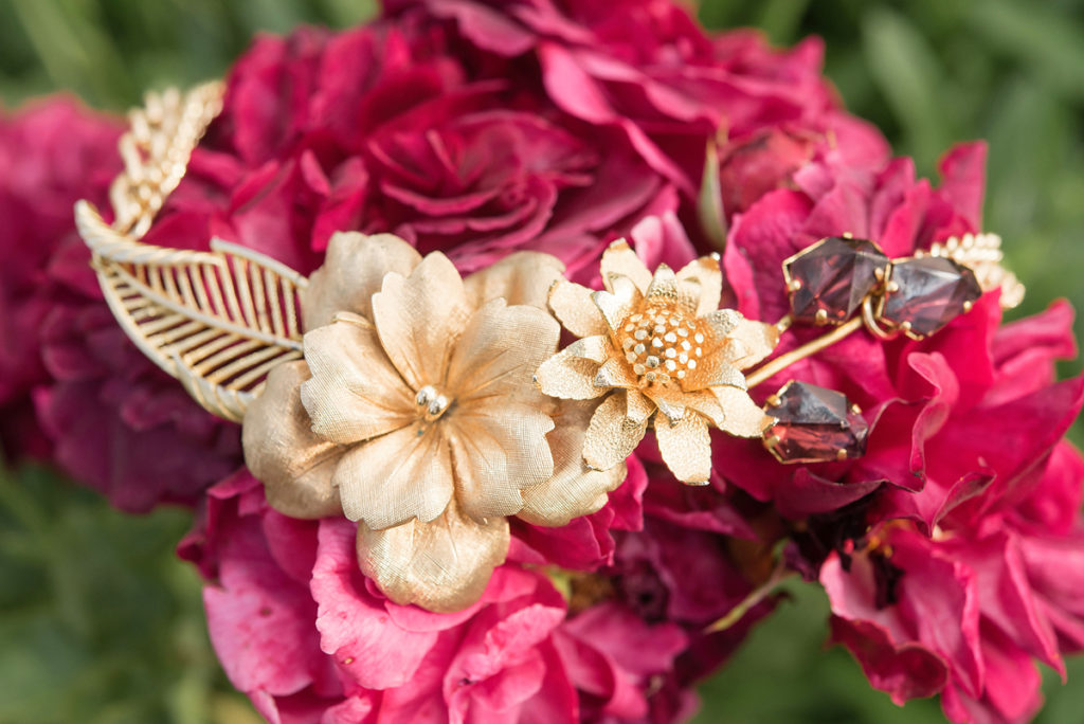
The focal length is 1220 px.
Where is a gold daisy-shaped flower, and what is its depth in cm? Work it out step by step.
Pixel: (425, 415)
Endpoints: (366, 236), (477, 597)
Span in the image = √((477 − 366)² + (597 − 236)²) = 378 px
Real span ≈ 4.8 cm
Distance from the camera = focal length × real span ÷ span in the image = 1220 × 4.8 ÷ 378 = 15.5 cm
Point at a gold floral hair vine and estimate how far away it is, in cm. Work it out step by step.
Pixel: (486, 363)
Endpoints: (122, 324), (1019, 299)
Span in the image = √((1019 − 122)² + (324 − 299)²) = 897 px
Real span ≈ 11.4 cm
Distance from the camera = focal length × real span ÷ span in the image = 1220 × 11.4 ÷ 897 = 15.5 cm
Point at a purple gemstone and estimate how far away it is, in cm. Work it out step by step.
Pixel: (814, 426)
Endpoints: (765, 411), (865, 437)
Span in the image = √((865 − 765)² + (437 − 411)²) = 103 px
Real span ≈ 1.3 cm
Distance from the camera = focal length × real span ÷ span in the image = 1220 × 1.3 ÷ 103 = 15.4 cm
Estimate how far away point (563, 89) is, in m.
0.178
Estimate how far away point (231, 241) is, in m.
0.176
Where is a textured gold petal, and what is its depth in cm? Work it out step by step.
Pixel: (289, 449)
Endpoints: (271, 370), (309, 517)
Span in the image = √((309 − 271)² + (517 − 370)²) = 152 px
Real span ≈ 1.9 cm
Distance from the camera = focal length × real span ÷ span in the image = 1220 × 1.9 ÷ 152 = 15.2 cm
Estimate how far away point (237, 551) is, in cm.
16.6
